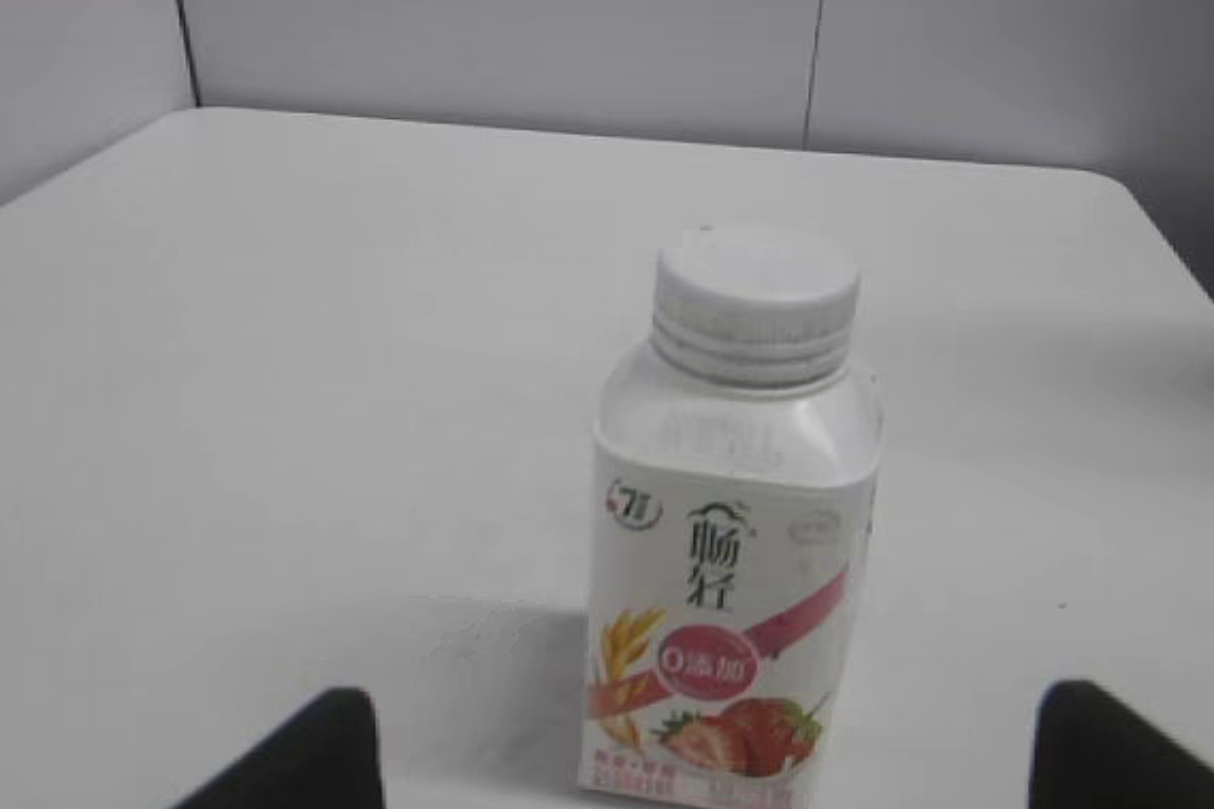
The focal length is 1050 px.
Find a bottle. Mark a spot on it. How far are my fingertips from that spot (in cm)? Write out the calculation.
Where the fingertips would meet: pixel (706, 761), depth ≈ 12.0 cm
Bottle: pixel (726, 594), depth ≈ 20.7 cm
Ahead = object depth - fingertip depth = 20.7 - 12.0 = 8.7 cm
Right of the fingertips ≈ 0.6 cm
Down from the fingertips ≈ -0.7 cm
Total distance = √(ahead² + right² + down²) = √(8.7² + 0.6² + (-0.7)²) = 8.7 cm
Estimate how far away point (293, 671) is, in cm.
27.2
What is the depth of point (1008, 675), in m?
0.287
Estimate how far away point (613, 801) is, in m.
0.241
